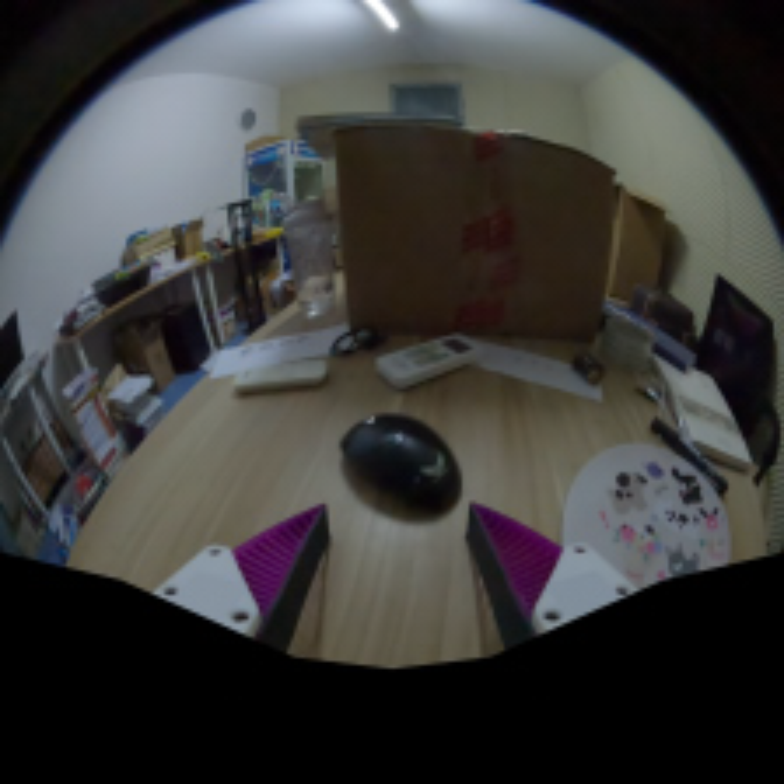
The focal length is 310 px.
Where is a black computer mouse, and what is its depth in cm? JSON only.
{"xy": [400, 460], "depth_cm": 21.5}
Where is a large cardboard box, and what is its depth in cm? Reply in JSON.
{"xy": [474, 229], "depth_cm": 35.6}
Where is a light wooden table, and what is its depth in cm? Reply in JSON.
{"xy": [211, 474], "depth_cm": 23.6}
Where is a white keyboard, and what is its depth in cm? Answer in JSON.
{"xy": [281, 376], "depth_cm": 34.9}
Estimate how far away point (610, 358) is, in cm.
38.8
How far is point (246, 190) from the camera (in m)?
2.59
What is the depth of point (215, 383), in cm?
36.9
